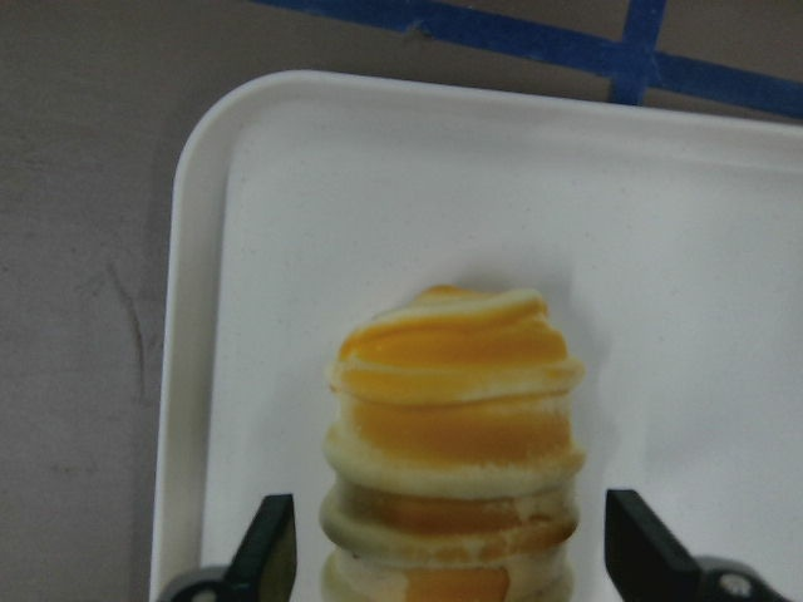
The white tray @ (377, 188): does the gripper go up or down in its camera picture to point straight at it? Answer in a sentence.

For the fingers to point right at the white tray, the wrist-cam view says move up.

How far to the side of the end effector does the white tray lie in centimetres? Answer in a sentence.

The side offset from the fingertips to the white tray works out to 2.0 cm to the left.

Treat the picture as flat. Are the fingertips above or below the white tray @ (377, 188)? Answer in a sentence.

The fingertips appear below the white tray @ (377, 188) in the picture.

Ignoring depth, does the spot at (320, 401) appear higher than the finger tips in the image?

Yes.

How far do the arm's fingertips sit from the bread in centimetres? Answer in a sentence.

Distance from the claw tips to the bread is estimated at 3.9 cm.

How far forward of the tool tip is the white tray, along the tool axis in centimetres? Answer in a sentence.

Along the gripper's pointing direction, the white tray lies ahead of the fingertips by 1.2 cm.

